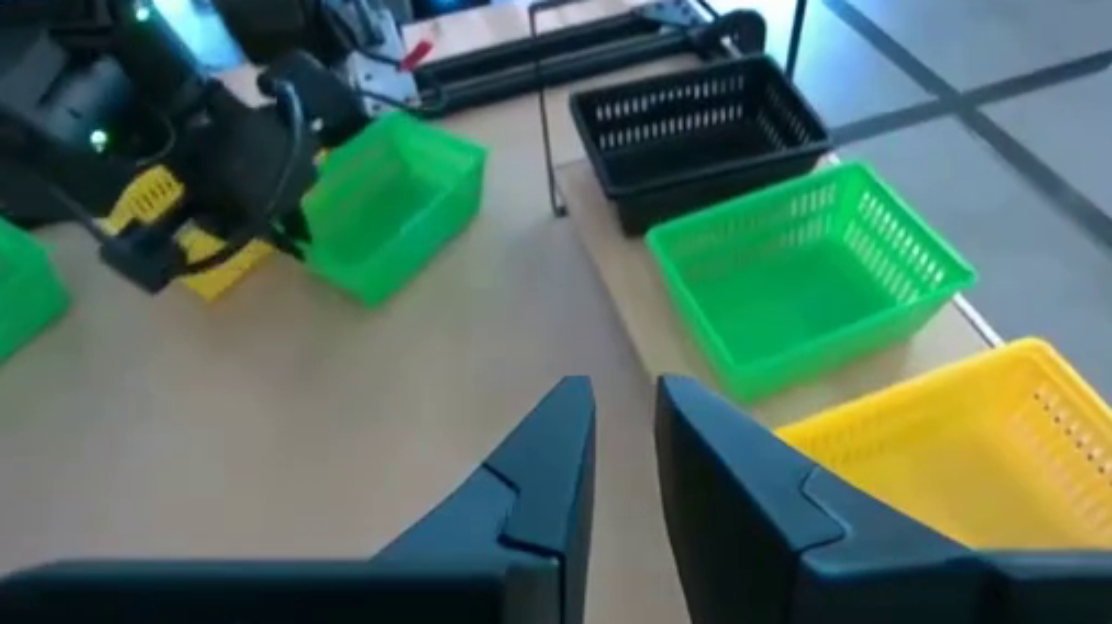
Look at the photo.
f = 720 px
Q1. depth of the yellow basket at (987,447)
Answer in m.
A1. 0.369 m, roughly.

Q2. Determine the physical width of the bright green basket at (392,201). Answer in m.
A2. 0.148 m

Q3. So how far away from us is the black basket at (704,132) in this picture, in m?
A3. Looks like 0.550 m.

